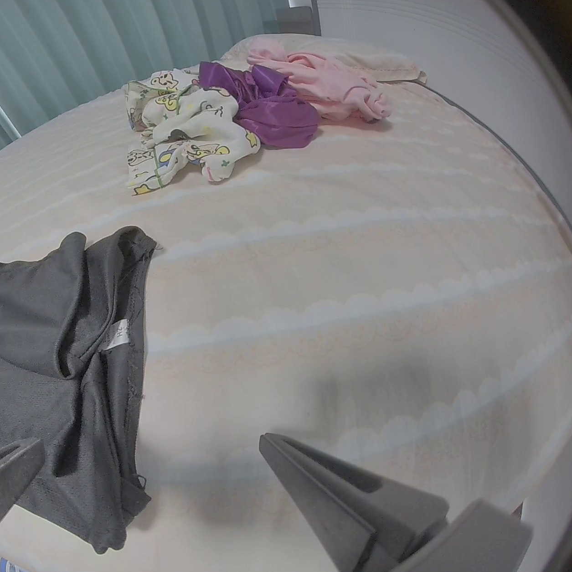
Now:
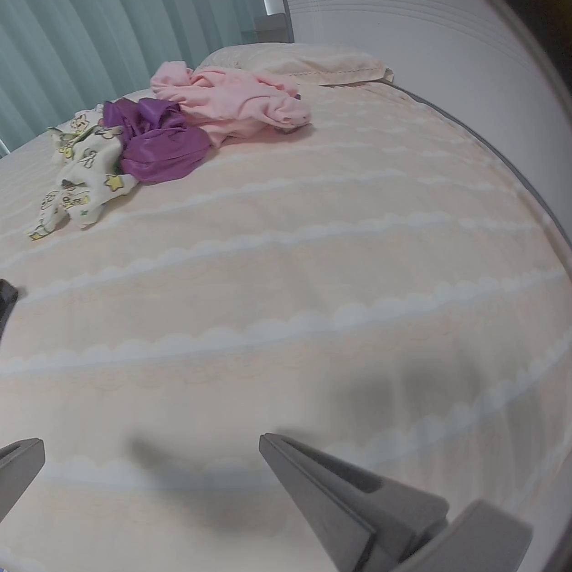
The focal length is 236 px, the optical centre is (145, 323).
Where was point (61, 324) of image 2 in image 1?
[253, 280]
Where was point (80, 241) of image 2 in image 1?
[221, 194]
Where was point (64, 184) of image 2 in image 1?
[173, 136]
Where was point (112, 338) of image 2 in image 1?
[335, 293]
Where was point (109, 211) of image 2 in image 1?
[242, 168]
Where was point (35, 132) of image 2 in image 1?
[49, 115]
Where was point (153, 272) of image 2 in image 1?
[341, 230]
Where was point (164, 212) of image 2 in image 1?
[311, 175]
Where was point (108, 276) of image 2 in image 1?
[290, 231]
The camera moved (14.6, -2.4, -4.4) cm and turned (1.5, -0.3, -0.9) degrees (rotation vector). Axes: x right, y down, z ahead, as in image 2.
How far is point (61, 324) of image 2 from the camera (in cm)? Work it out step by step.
Same point in image 1: (253, 280)
Lens distortion: too large to triangulate
Depth by eye ≈ 19.5 cm
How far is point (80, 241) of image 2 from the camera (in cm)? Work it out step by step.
Same point in image 1: (221, 194)
Lens distortion: too large to triangulate
Depth by eye ≈ 24.9 cm
